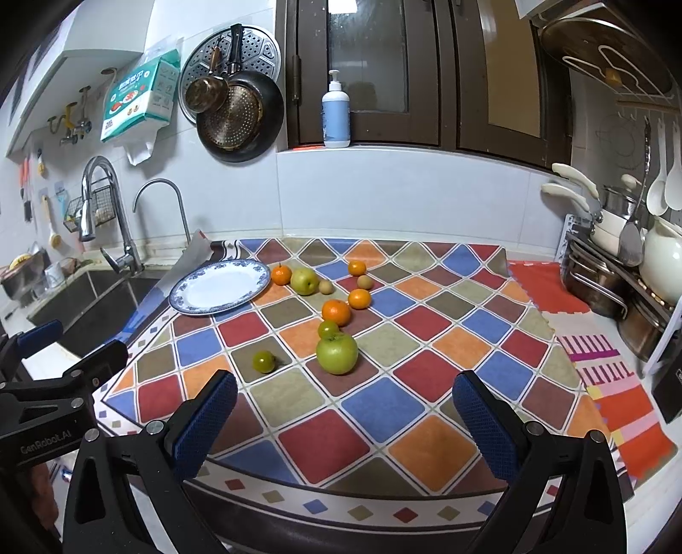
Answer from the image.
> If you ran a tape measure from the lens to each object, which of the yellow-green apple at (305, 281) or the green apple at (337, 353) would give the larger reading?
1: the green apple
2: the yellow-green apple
2: the yellow-green apple
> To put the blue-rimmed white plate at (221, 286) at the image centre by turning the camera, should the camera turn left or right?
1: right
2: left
2: left
